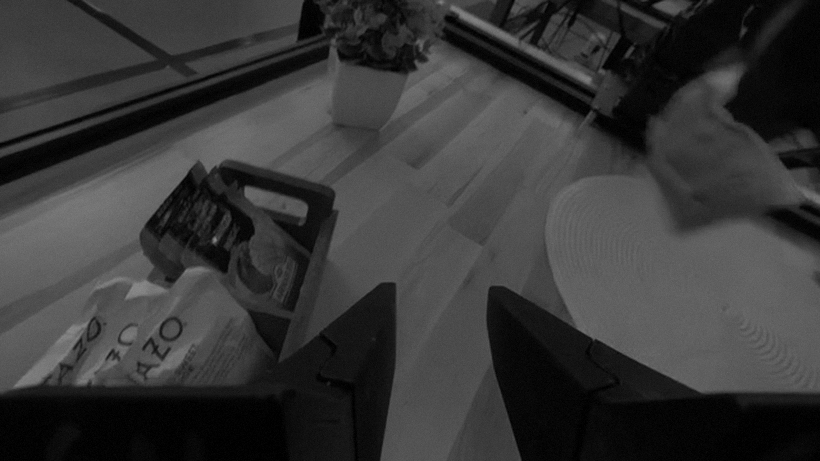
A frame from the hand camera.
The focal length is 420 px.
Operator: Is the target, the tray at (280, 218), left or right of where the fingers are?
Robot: left
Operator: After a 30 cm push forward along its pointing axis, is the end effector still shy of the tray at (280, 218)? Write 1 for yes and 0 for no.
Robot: 0
